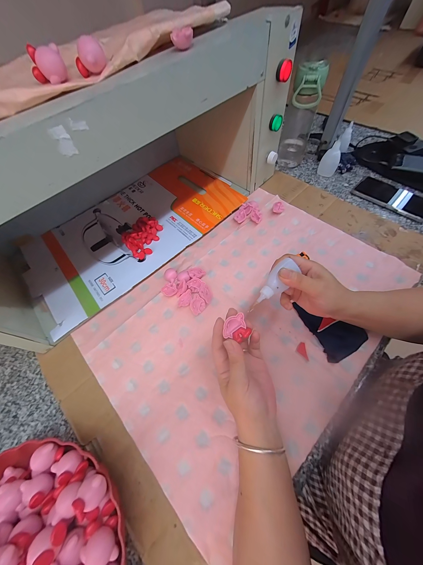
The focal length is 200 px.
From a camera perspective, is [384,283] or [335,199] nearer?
[384,283]

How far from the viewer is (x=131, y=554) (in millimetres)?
238

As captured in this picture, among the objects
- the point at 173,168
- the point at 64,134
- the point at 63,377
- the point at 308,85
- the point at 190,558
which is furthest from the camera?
the point at 173,168

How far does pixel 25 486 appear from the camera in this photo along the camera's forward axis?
236 millimetres

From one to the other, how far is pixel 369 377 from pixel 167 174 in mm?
641

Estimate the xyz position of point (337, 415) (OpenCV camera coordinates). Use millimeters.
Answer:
(185, 195, 287)

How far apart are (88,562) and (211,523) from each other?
131 millimetres

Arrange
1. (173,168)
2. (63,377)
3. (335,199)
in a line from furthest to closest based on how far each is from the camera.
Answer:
1. (173,168)
2. (335,199)
3. (63,377)

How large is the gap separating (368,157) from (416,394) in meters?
0.60

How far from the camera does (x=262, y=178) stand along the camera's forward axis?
0.52 metres

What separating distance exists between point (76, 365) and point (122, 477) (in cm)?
18.5

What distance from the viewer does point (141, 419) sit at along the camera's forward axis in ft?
0.98

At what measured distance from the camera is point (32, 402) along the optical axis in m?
0.33

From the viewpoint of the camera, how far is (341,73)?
2.450 feet

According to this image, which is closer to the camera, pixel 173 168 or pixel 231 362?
pixel 231 362

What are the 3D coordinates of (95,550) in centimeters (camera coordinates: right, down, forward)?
(-12.3, 28.4, 20.7)

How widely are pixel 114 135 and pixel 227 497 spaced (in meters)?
0.47

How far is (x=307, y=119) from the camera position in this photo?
61.8 cm

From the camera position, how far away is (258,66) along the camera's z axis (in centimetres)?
31.2

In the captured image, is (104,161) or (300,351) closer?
(104,161)

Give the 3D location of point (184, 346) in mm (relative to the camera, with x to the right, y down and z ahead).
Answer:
(-49, 113, 348)

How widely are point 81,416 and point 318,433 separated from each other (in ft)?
1.17

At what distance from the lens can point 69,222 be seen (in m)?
0.52
